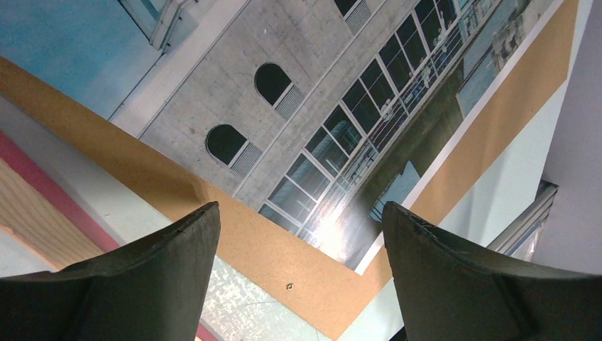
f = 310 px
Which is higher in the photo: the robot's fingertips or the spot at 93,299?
In the photo, the robot's fingertips appear higher than the spot at 93,299.
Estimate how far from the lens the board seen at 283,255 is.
Somewhere near 203 millimeters.
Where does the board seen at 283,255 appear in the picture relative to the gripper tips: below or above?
In the picture, the board seen at 283,255 is below the gripper tips.
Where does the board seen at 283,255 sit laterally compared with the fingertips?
For the board seen at 283,255: 11 millimeters left.
